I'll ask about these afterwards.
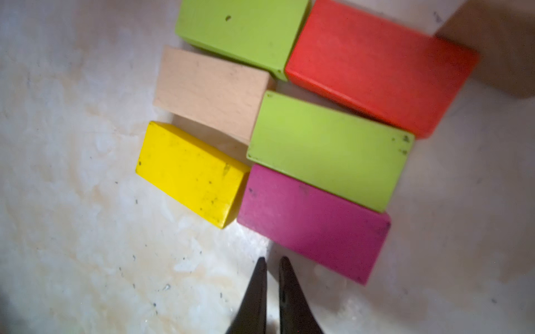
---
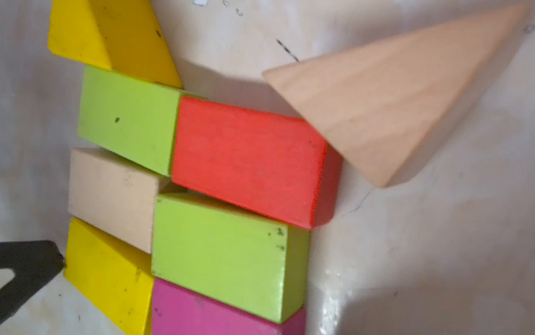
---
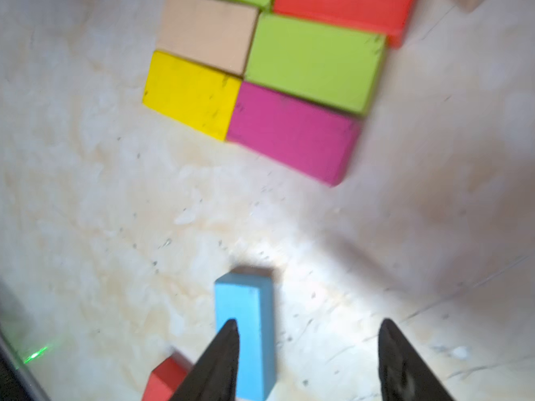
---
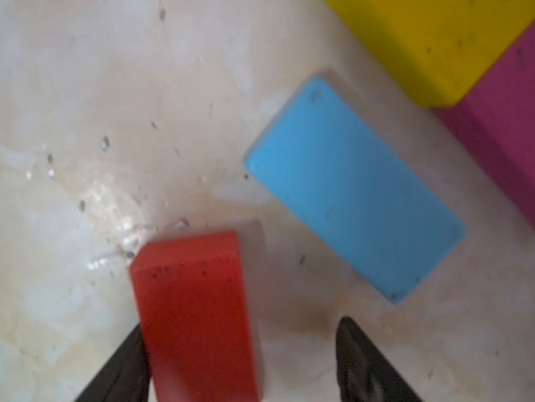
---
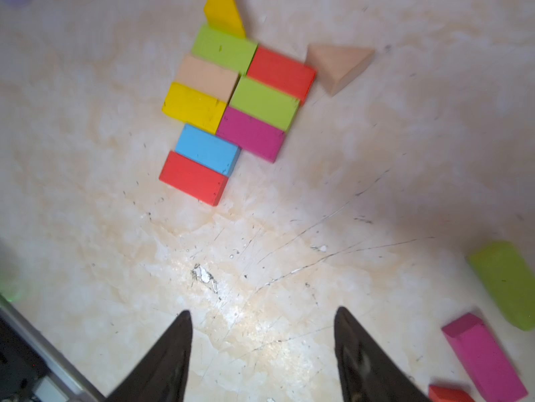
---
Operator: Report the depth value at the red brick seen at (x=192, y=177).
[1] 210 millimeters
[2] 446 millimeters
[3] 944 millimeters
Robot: 1
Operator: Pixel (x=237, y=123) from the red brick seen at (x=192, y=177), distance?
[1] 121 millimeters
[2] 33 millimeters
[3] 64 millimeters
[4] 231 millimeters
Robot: 3
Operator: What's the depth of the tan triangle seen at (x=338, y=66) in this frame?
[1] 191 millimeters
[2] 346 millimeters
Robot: 1
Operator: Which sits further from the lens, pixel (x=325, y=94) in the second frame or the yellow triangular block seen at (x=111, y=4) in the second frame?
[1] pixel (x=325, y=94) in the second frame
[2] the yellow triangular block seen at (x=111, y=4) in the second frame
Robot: 2
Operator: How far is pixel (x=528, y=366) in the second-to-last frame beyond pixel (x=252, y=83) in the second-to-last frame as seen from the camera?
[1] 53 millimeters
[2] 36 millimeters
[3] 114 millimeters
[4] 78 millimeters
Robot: 2
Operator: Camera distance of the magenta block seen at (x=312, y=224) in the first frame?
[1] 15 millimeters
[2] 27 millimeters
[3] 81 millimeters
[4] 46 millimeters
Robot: 3
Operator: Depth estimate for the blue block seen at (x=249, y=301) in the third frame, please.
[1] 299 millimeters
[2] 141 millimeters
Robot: 2
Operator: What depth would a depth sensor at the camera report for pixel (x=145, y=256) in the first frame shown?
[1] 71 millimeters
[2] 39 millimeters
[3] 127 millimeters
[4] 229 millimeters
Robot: 3
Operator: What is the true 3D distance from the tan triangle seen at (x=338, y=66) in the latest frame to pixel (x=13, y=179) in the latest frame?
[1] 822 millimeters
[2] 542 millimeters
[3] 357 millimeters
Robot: 3
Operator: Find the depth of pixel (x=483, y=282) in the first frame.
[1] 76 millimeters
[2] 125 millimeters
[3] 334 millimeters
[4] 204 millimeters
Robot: 1
